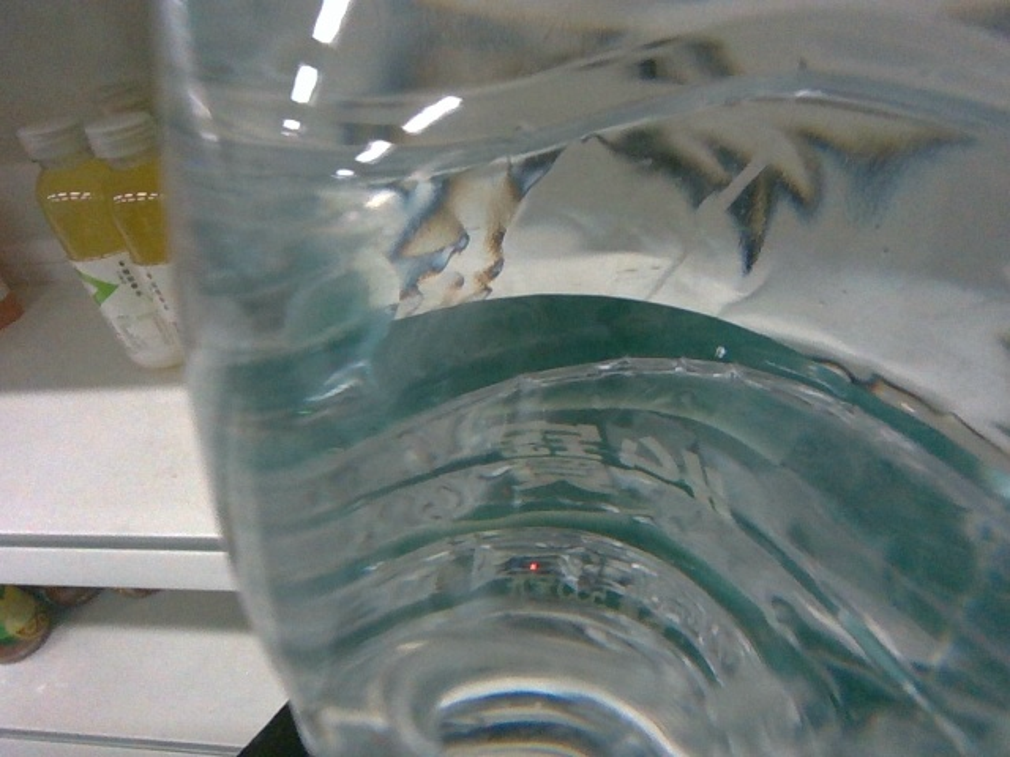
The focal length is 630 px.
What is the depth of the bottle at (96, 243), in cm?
42.2
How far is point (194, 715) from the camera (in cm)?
58.4
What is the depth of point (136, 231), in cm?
40.9
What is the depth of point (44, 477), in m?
0.421
